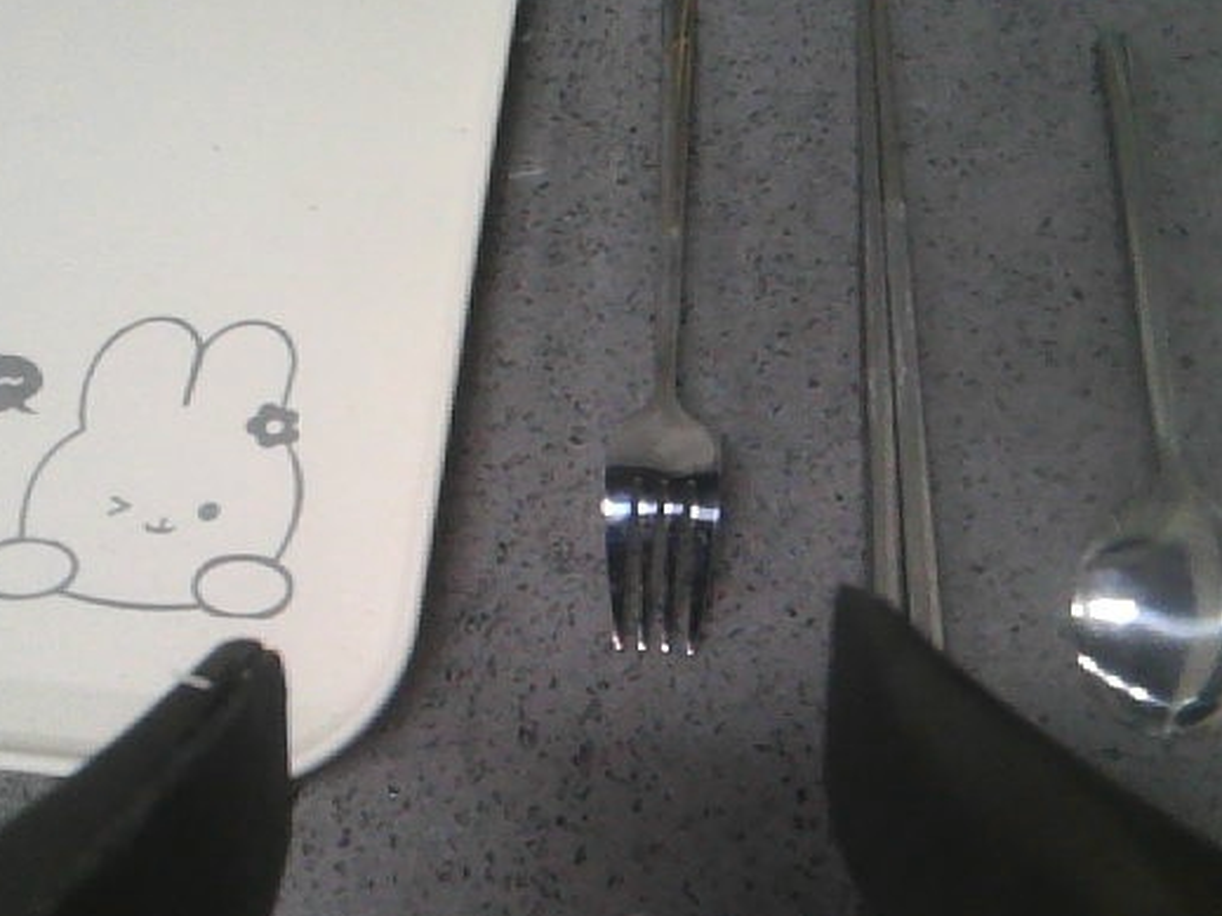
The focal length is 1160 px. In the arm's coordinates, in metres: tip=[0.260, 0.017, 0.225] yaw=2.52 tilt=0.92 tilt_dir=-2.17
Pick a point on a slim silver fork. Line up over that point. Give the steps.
Slim silver fork: at (667, 498)
Going straight down, the gripper lands at: (591, 899)
Offset right in the image ≈ 0.019 m
Offset up in the image ≈ 0.076 m
Image right, in the arm's axes = (cos(yaw), sin(yaw)) = (cos(2.52), sin(2.52)) = (-0.813, 0.582)
Image up, in the arm's axes = (-sin(yaw), cos(yaw)) = (-0.582, -0.813)
Move = offset right * image right + offset up * image up = 0.019 * (-0.813, 0.582) + 0.076 * (-0.582, -0.813) = (-0.060, -0.051) m
New position = tip + move = (0.260, 0.017) + (-0.060, -0.051) = (0.200, -0.034) m
Length of the move = sqrt((-0.060)^2 + (-0.051)^2) = 0.079 m
Lined up before the move (within 0.02 m)? 0.079 >= 0.02, so no
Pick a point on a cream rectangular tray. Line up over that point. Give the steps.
Cream rectangular tray: at (151, 142)
Going straight down, the gripper lands at: (591, 899)
Offset right in the image ≈ -0.107 m
Offset up in the image ≈ 0.182 m
Image right, in the arm's axes = (cos(yaw), sin(yaw)) = (cos(2.52), sin(2.52)) = (-0.813, 0.582)
Image up, in the arm's axes = (-sin(yaw), cos(yaw)) = (-0.582, -0.813)
Move = offset right * image right + offset up * image up = -0.107 * (-0.813, 0.582) + 0.182 * (-0.582, -0.813) = (-0.019, -0.210) m
New position = tip + move = (0.260, 0.017) + (-0.019, -0.210) = (0.241, -0.193) m
Length of the move = sqrt((-0.019)^2 + (-0.210)^2) = 0.211 m
Lined up before the move (within 0.02 m)? 0.211 >= 0.02, so no
